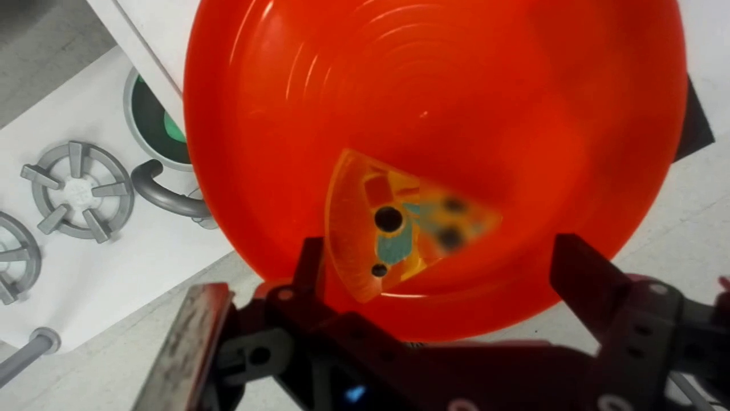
Work out how far the pizza slice at <380, 234> is from the camera's viewpoint.
Answer: 17 centimeters
distance from camera to the orange plate at <421, 73>?
Answer: 17 centimeters
How far apart are the surface at <262, 182> and the pizza slice at <380, 234> in real space, point to point?
Answer: 6 centimeters
depth from camera for the surface at <678, 345>
Answer: 9 centimeters
Is the surface at <463, 147> or the gray faucet at <169, 193> the nearer one?
Answer: the surface at <463, 147>
